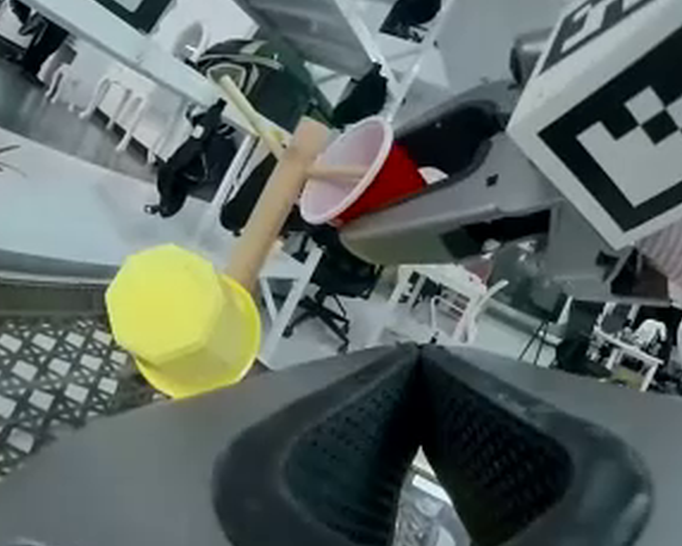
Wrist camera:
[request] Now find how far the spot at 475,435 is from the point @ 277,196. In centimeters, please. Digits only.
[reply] 17.6
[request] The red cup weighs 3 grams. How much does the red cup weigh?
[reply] 3 grams
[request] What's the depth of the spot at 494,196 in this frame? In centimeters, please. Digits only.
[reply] 12.5
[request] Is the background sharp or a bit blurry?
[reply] A bit blurry
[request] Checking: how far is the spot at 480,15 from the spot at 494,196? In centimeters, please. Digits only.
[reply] 325.6
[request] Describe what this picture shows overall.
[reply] A tilted view of a room with white tables, chairs and bags in the background. Dark gripper fingers fill the bottom, and another gripper on the right holds a red cup with a pale inside. A yellow object and a wooden bar are on the left, and a white box with a black and white marker pattern is at the upper right.
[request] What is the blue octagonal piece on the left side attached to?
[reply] The octagonal piece on the left is yellow, not blue, and it is next to a wooden bar.
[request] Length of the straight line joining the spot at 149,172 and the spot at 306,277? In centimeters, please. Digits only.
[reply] 275.1
